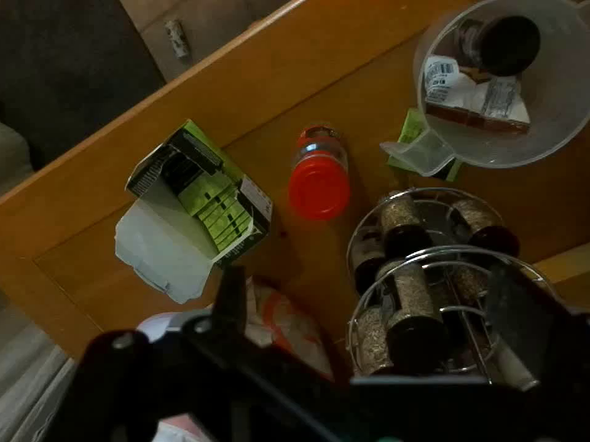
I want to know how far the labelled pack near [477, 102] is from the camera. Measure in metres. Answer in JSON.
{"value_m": 0.407}
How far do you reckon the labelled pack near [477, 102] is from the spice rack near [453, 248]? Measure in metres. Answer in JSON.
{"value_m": 0.134}
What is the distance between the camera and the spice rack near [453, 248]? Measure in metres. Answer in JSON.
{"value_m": 0.395}
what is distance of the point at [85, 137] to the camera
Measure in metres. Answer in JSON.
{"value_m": 1.393}
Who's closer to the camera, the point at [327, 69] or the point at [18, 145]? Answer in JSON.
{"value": "point at [327, 69]"}
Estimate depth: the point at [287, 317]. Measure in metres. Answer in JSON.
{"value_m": 0.536}
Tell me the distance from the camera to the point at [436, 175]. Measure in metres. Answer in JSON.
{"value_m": 0.505}
